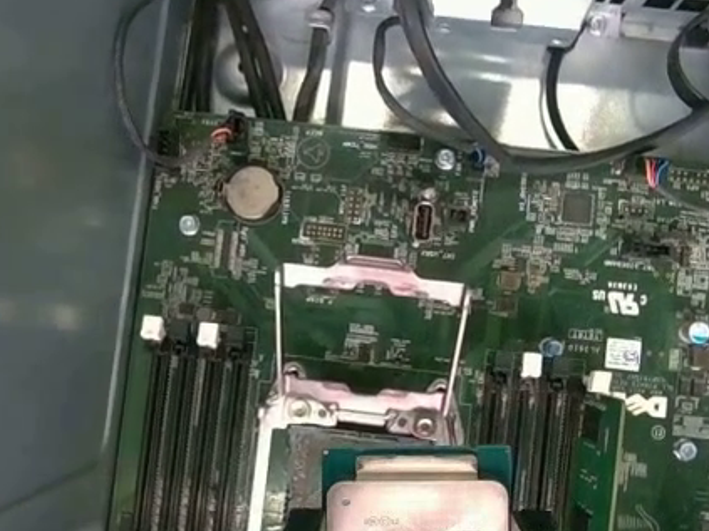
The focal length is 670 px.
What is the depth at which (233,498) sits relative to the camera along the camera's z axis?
0.809 ft

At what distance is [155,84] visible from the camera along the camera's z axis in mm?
255

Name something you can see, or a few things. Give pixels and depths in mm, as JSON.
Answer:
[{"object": "cpu cover", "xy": [371, 278], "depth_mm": 247}]

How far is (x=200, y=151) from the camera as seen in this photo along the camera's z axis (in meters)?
0.24

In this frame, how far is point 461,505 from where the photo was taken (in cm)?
15.3

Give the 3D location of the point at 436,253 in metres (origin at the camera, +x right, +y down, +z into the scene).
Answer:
(0.031, -0.004, 0.251)

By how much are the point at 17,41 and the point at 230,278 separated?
4.47 inches

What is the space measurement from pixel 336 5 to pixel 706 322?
0.630ft

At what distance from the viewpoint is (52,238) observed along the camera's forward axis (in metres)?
0.20

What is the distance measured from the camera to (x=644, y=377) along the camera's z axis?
243 mm

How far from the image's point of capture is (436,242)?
0.826 feet

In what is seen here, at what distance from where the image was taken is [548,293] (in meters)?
0.25

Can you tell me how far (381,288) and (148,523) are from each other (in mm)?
123

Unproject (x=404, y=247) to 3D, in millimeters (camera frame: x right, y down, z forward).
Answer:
(19, -7, 252)

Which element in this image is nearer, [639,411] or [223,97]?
[639,411]

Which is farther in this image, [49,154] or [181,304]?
[181,304]

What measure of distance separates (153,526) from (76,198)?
12.5 cm
